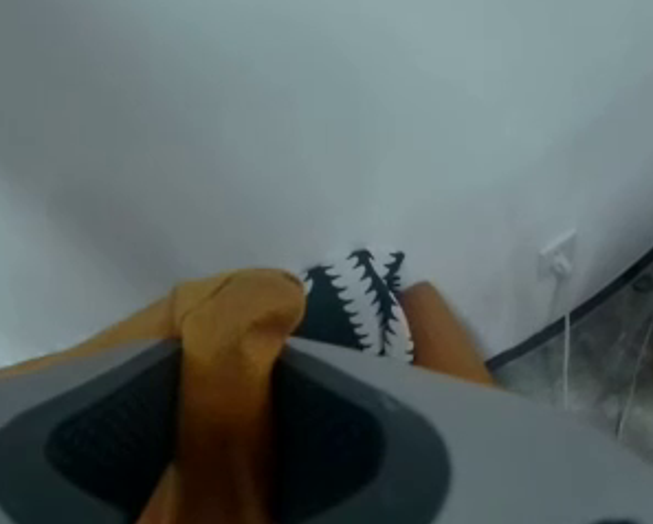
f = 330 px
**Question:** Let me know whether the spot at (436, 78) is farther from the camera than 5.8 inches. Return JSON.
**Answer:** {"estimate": true}

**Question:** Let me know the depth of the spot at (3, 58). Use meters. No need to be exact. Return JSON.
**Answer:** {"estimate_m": 0.19}

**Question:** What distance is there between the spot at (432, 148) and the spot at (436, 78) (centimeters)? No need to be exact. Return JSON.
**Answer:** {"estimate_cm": 8}

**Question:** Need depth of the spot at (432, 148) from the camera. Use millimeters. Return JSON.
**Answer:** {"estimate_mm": 395}

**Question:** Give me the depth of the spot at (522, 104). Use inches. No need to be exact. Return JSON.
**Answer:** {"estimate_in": 15}

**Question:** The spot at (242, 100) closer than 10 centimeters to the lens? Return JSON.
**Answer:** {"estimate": false}

